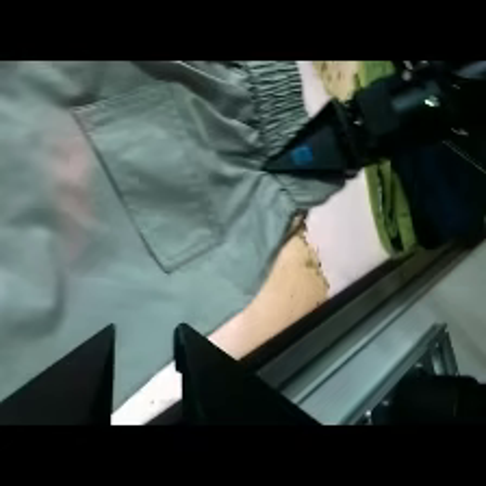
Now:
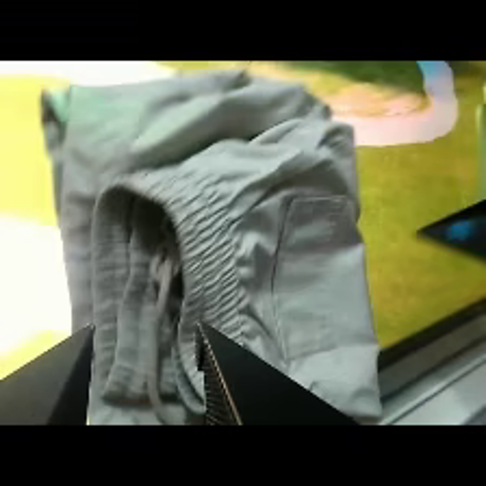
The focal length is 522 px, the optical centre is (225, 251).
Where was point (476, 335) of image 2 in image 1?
[373, 312]
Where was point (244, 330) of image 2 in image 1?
hidden
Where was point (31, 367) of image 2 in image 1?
on the gripper
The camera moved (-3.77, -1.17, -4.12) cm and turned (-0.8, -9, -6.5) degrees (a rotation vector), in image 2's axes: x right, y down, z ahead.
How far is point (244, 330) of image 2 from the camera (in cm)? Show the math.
Match in image 1: hidden, so can't triangulate
Depth by eye: about 36.0 cm
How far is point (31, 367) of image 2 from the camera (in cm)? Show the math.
Match in image 1: it moves with the camera, so can't triangulate
Depth by eye: about 12.3 cm
